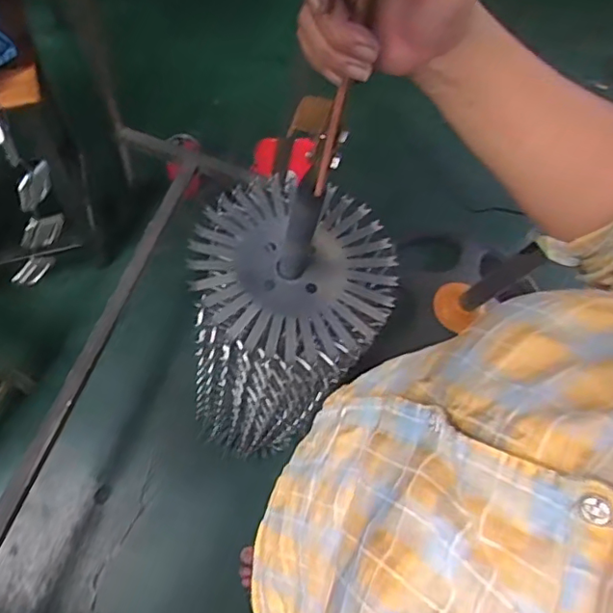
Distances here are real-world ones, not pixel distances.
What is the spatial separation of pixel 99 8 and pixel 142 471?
47.44 inches

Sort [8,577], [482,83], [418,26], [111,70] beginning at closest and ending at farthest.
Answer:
[418,26] → [482,83] → [8,577] → [111,70]

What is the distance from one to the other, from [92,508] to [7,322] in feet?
1.585

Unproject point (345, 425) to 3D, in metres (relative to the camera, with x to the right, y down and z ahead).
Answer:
(0.025, 0.082, 0.419)

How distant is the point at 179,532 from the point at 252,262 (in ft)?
2.676

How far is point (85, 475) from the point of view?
3.888 ft

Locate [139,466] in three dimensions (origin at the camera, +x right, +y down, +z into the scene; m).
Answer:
(-0.360, 0.331, 1.189)

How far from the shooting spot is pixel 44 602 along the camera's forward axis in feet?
3.670

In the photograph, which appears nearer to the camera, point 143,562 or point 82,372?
point 82,372

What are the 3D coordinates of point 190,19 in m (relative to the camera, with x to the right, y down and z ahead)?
(-0.331, -0.823, 1.455)

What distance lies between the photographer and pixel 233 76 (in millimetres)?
1522

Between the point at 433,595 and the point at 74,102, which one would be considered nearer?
the point at 433,595

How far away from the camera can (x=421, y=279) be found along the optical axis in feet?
4.510

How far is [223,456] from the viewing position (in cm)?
119.0

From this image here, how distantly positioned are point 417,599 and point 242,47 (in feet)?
4.840

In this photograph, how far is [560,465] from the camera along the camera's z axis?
0.241 meters

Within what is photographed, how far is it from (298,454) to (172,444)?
2.484ft

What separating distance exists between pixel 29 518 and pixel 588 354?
47.05 inches

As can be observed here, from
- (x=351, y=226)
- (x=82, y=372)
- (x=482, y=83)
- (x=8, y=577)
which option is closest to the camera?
(x=482, y=83)

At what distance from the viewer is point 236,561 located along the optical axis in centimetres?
117.4

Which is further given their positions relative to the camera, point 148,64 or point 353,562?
point 148,64

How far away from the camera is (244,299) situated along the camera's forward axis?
1.817 feet

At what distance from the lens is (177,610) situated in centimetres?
114.0
